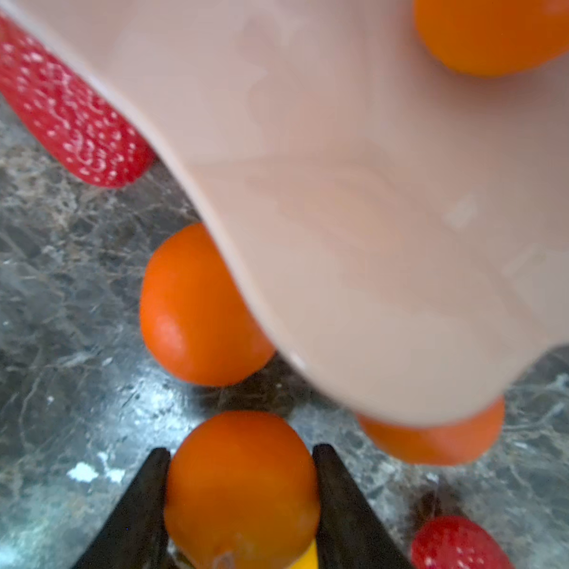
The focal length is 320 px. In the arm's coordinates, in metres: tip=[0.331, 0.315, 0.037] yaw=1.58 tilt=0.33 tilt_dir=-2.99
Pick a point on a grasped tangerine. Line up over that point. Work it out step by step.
Grasped tangerine: pixel (242, 492)
Spot straight below the gripper: (240, 462)
Error right in the image ≈ 0.001 m
Error up in the image ≈ 0.008 m (as if seen from straight overhead; perspective puts the point's pixel below the landing spot)
Image right, in the arm's axes = (cos(yaw), sin(yaw)) = (cos(1.58), sin(1.58)) = (-0.009, 1.000)
Image up, in the arm's axes = (-sin(yaw), cos(yaw)) = (-1.000, -0.009)
Move = error right × image right + error up × image up = 0.001 × (-0.009, 1.000) + 0.008 × (-1.000, -0.009) = (-0.008, 0.001) m
Goal = tip + move = (0.331, 0.315) + (-0.008, 0.001) = (0.323, 0.316) m
Length of the move = √((-0.008)² + 0.001²) = 0.008 m
Already lined up (within 0.02 m)? 0.008 < 0.02, so yes
